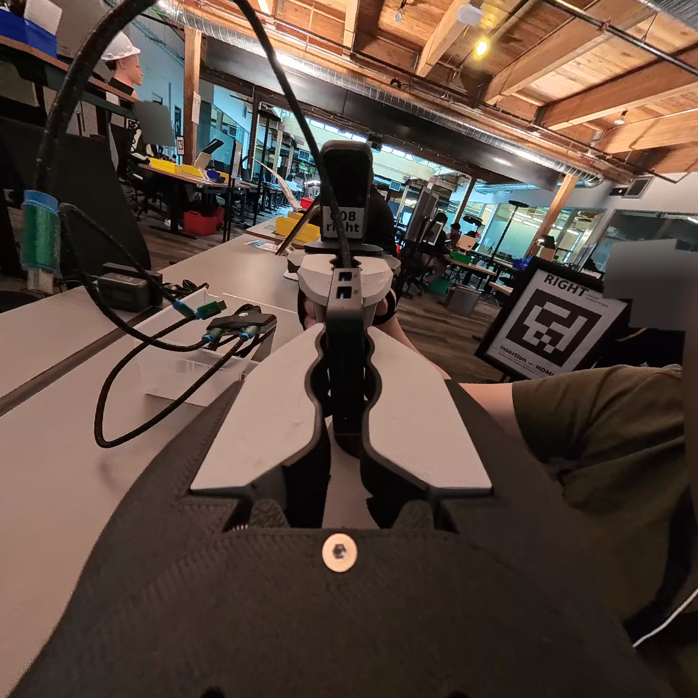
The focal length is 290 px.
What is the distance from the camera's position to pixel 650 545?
293 millimetres

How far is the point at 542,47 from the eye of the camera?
12.091 ft

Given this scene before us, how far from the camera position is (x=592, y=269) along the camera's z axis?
3531 mm

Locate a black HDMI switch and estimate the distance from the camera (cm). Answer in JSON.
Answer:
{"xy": [345, 362], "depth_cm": 10.7}

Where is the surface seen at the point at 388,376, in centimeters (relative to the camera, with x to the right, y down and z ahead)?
(1.3, 0.9, 9.5)

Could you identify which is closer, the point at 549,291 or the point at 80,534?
the point at 80,534

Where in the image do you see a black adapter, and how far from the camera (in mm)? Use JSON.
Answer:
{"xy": [123, 287], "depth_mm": 570}

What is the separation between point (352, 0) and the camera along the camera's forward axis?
351.5cm

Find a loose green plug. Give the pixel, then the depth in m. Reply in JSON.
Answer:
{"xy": [209, 309], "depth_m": 0.396}

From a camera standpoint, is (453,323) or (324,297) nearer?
(324,297)

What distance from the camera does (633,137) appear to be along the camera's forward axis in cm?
481.8

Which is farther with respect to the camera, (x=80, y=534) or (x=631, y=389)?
(x=631, y=389)

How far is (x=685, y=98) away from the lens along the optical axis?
3.906m

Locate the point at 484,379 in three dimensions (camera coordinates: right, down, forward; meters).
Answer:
(1.185, 0.266, 2.562)

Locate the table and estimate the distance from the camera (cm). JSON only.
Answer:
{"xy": [247, 454], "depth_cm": 7.1}

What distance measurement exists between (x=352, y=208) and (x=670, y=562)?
1.469ft

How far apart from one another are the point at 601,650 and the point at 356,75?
6.531 meters

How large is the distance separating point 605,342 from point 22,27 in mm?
2694

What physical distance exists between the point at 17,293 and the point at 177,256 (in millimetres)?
1740

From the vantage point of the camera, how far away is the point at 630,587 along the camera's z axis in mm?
292

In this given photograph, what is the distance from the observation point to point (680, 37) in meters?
2.974

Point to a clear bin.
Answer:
(177, 374)
